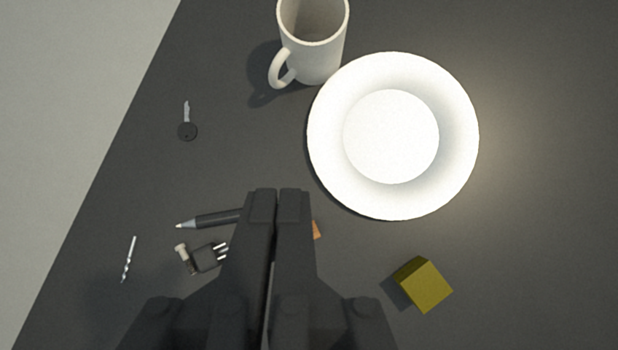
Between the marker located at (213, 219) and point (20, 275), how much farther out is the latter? 0.950 metres
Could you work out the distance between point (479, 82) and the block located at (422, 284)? 0.256 metres
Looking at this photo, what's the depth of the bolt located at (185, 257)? 0.417 metres
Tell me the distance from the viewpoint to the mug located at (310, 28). 0.433 metres
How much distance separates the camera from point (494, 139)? 0.433 metres
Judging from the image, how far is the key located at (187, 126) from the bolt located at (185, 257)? 0.159 metres
